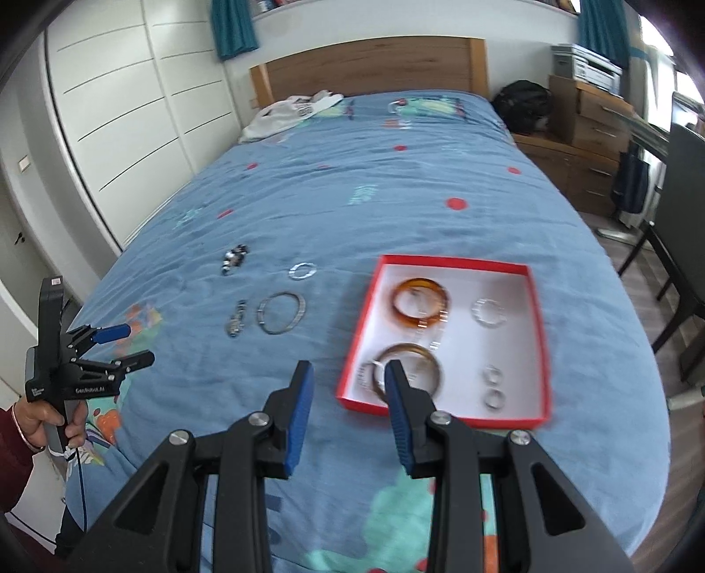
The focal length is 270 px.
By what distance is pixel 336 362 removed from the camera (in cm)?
30.0

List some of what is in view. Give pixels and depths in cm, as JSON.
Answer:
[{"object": "red cardboard box", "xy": [359, 334], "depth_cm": 29.0}, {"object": "bed", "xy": [396, 198], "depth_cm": 53.1}]

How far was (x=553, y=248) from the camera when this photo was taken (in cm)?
35.4

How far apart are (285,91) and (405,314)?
1901mm

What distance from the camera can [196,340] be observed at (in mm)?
367

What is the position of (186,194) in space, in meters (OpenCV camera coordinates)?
(-0.644, -0.402, 0.874)

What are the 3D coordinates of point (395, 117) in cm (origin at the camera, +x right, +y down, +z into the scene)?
(21.8, -83.5, 105.4)

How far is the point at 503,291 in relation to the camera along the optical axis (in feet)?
1.055

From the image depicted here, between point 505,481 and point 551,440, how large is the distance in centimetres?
22.0

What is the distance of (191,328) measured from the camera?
15.16 inches

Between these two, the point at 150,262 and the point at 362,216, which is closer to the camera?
the point at 362,216

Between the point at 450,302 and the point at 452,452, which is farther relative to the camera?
the point at 450,302

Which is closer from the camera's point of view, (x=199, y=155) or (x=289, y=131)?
(x=289, y=131)

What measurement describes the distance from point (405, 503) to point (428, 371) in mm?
143

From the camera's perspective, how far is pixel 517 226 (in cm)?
40.7

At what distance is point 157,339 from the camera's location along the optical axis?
38.2cm

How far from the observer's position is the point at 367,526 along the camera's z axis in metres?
0.180

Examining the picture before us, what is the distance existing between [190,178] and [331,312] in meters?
1.597
